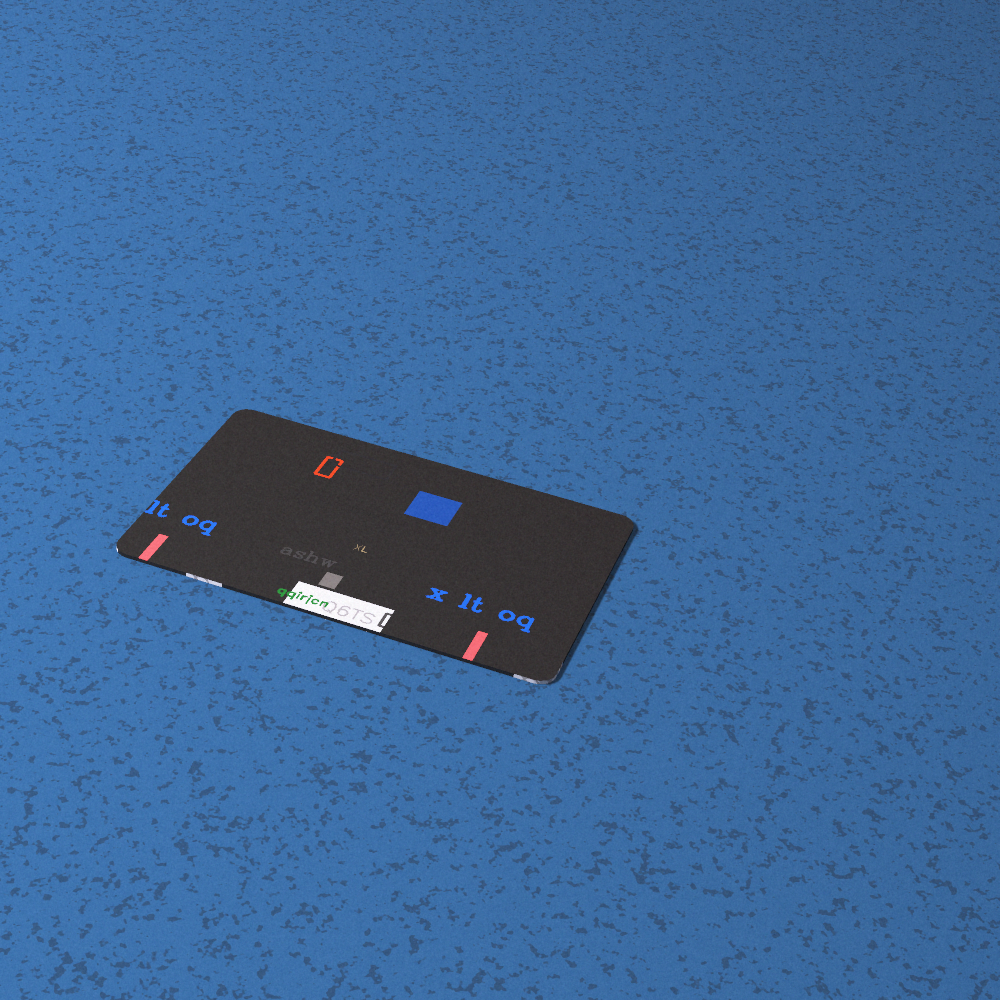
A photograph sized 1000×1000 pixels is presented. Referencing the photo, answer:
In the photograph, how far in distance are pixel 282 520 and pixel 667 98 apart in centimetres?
23.2

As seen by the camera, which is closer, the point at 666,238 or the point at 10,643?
the point at 10,643

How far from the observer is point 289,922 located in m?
0.285

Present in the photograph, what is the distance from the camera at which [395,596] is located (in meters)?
0.348

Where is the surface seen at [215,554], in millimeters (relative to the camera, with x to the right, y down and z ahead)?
(-53, 10, 353)

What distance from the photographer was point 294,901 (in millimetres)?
288

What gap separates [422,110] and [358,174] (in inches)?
1.74

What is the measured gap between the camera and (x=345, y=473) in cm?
37.8

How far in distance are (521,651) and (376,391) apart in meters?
0.088

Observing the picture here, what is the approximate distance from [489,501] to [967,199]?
0.654 ft

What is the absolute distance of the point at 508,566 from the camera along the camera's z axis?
0.358m

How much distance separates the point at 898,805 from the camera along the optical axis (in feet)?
1.041

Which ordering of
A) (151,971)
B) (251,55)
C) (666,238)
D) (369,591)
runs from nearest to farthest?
(151,971) → (369,591) → (666,238) → (251,55)

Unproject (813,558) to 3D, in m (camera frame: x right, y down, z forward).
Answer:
(0.061, 0.011, 0.371)

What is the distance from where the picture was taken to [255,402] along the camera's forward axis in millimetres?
397

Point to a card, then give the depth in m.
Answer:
(384,543), 0.361 m

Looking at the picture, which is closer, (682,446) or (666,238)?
(682,446)

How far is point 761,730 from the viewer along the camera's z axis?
0.329 meters
